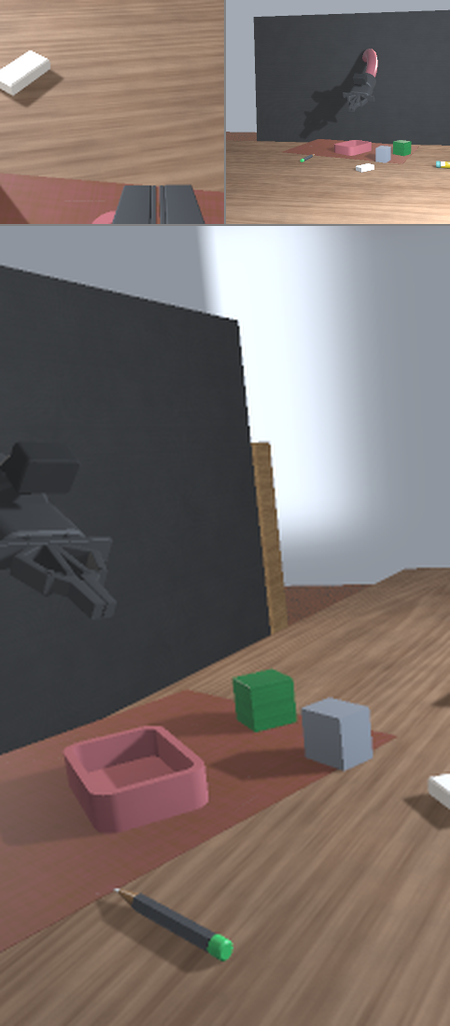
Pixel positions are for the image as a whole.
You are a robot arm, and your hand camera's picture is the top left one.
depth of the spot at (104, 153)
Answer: Roughly 294 millimeters.
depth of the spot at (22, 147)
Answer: Roughly 298 millimeters.
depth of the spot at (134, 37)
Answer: Roughly 400 millimeters.
